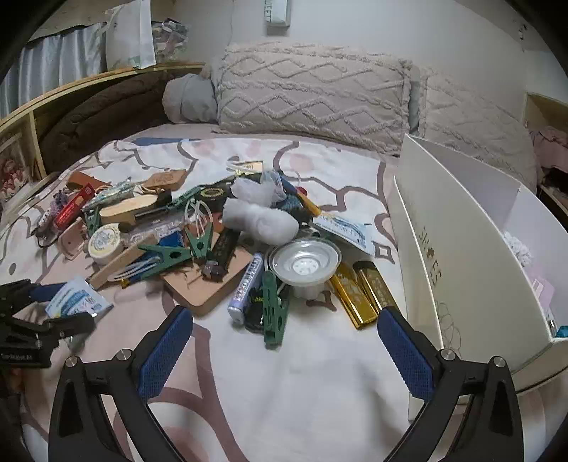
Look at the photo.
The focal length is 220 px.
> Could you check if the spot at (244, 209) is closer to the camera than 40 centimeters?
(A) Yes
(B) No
(A)
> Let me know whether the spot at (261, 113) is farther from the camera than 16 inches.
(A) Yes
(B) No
(A)
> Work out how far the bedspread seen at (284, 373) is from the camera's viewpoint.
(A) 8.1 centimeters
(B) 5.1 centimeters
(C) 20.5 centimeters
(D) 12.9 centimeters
(D)
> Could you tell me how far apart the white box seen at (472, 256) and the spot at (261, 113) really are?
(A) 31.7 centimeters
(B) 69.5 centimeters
(B)
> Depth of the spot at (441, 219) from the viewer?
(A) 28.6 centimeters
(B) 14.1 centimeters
(B)
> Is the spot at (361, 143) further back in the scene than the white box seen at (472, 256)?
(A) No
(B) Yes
(B)
